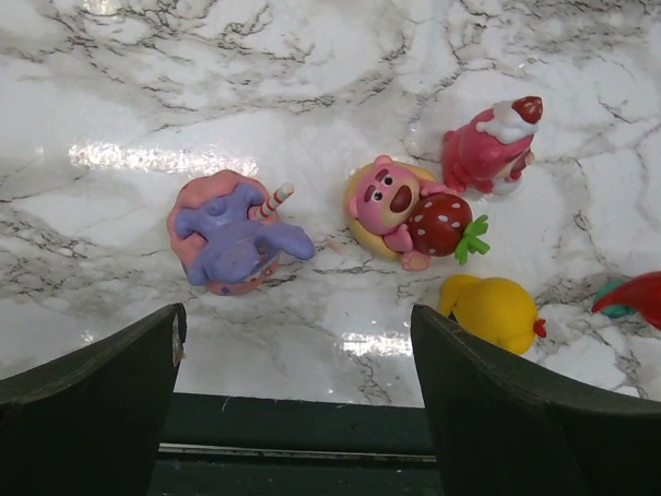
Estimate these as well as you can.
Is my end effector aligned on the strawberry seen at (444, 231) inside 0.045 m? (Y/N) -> N.
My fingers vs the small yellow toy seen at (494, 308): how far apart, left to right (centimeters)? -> Laterally, the small yellow toy seen at (494, 308) lies away from the gripper tips by 9.4 cm to the right.
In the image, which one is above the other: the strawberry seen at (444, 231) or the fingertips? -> In the image, the strawberry seen at (444, 231) is above the fingertips.
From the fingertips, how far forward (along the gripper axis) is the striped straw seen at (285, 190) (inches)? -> Depth-wise, along the approach, the striped straw seen at (285, 190) lies in front of the fingers by 2.6 in.
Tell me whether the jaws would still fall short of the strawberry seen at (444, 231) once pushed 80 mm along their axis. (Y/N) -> N.
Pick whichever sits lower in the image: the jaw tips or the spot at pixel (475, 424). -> In the image, the spot at pixel (475, 424) appears lower than the jaw tips.
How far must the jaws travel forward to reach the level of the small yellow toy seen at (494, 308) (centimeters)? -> The along-axis distance from the fingertips to the small yellow toy seen at (494, 308) works out to 3.5 cm.
